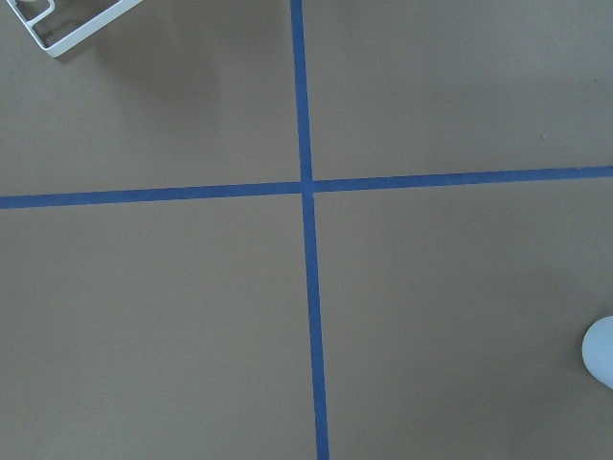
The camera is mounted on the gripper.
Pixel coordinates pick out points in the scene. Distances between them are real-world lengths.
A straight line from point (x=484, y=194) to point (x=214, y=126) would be 236 mm long.
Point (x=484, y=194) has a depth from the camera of 381 mm.
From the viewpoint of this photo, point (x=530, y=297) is 379 mm away.
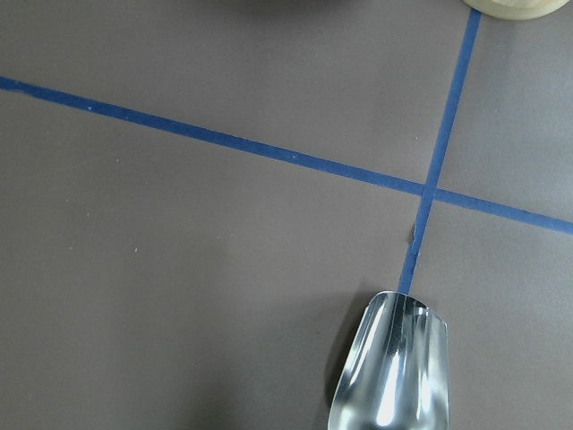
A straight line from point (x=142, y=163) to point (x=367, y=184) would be 186 mm long.
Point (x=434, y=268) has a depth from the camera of 355 mm.
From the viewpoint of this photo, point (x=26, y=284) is 334 mm away.
